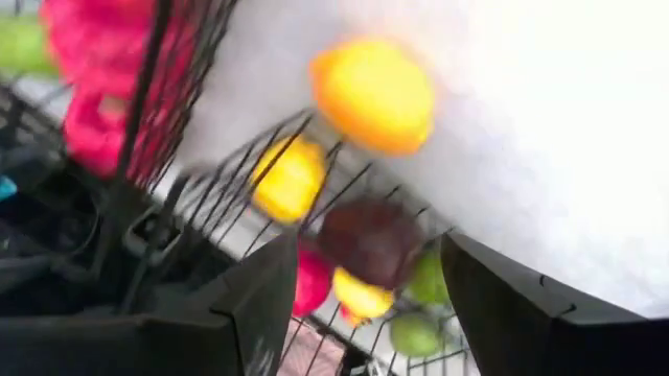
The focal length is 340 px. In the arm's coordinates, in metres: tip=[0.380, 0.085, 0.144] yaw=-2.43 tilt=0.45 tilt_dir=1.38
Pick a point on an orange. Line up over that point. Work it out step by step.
Orange: at (372, 94)
Going straight down, the gripper lands at: (425, 121)
Error right in the picture ≈ -0.029 m
Error up in the picture ≈ 0.014 m
Picture right, in the arm's axes = (cos(yaw), sin(yaw)) = (cos(-2.43), sin(-2.43)) = (-0.757, -0.653)
Picture up, in the arm's axes = (-sin(yaw), cos(yaw)) = (0.653, -0.757)
Move = error right × picture right + error up × picture up = -0.029 × (-0.757, -0.653) + 0.014 × (0.653, -0.757) = (0.031, 0.008) m
New position = tip + move = (0.380, 0.085) + (0.031, 0.008) = (0.411, 0.093) m
Distance to move = √(0.031² + 0.008²) = 0.032 m
Lined up already (within 0.02 m)? 0.032 ≥ 0.02, so no
